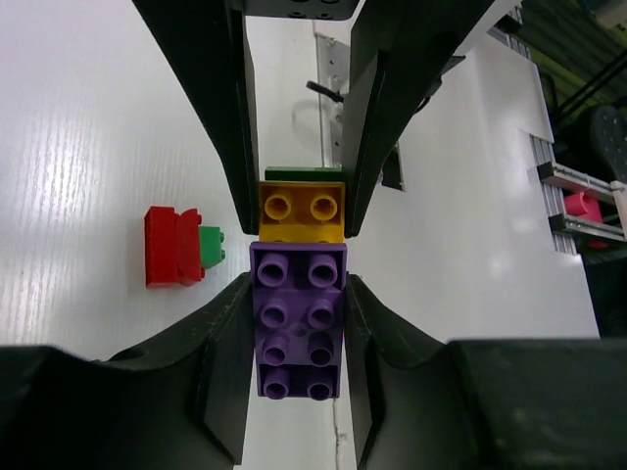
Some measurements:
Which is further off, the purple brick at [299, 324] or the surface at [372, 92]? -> The purple brick at [299, 324].
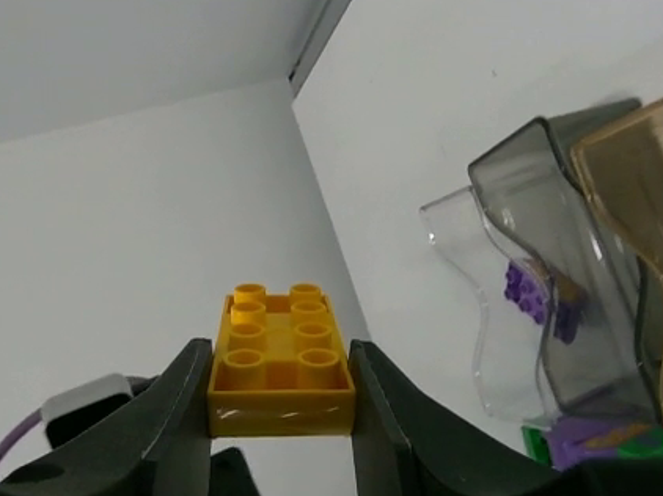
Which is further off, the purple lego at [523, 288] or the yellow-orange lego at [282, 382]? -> The purple lego.
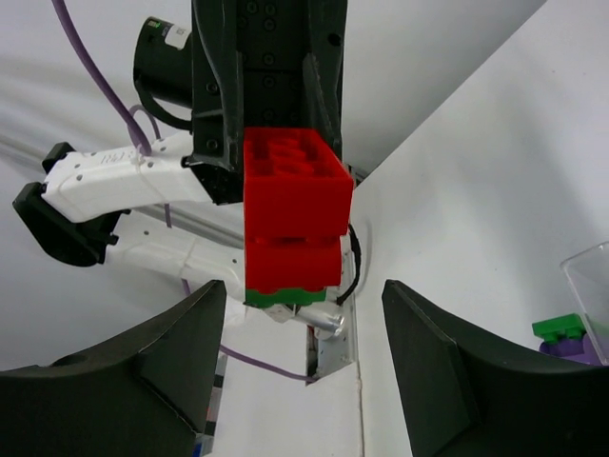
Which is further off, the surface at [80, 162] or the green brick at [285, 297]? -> The surface at [80, 162].
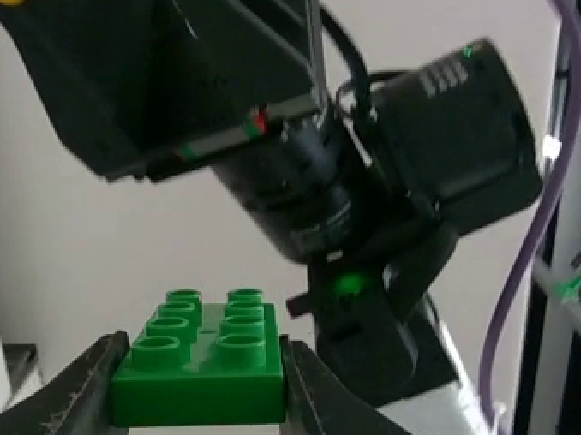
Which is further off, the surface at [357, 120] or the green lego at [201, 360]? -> The surface at [357, 120].
